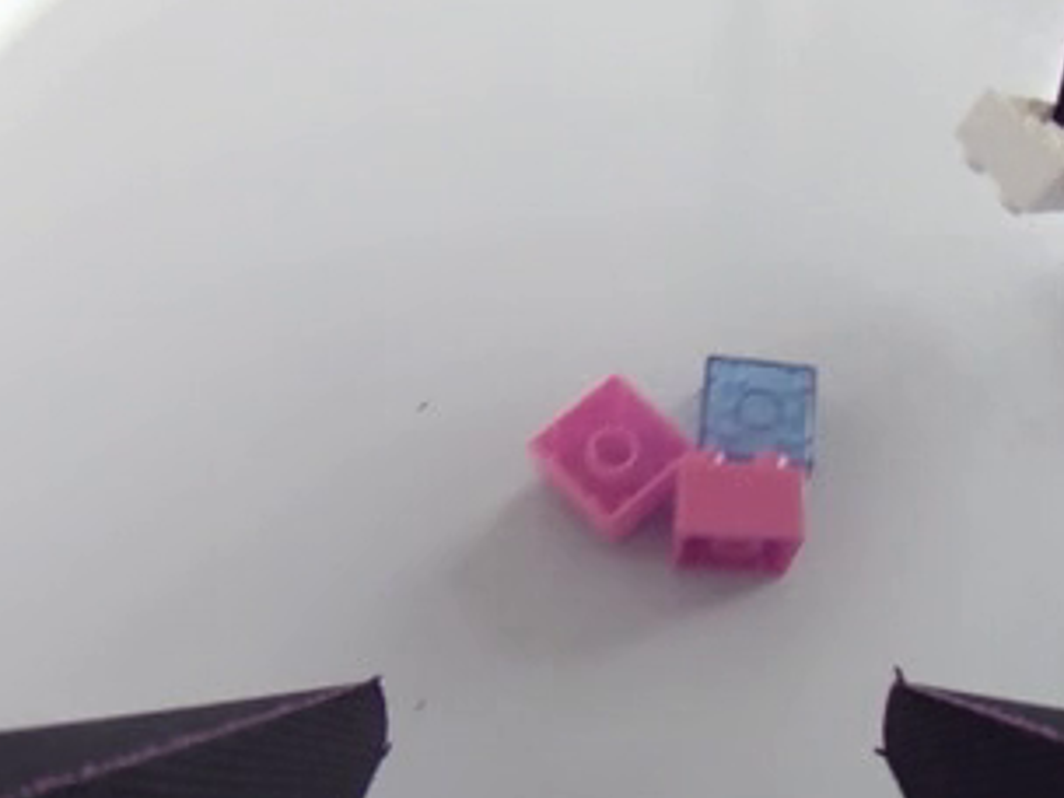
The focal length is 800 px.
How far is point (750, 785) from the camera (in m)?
0.194
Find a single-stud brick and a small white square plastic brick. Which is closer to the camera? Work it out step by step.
Single-stud brick: pixel (607, 449), depth: about 20.9 cm
Small white square plastic brick: pixel (1041, 159), depth: about 18.3 cm
Depths: 18.3 < 20.9
Closer: small white square plastic brick
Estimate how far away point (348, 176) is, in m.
0.274
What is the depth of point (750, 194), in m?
0.262
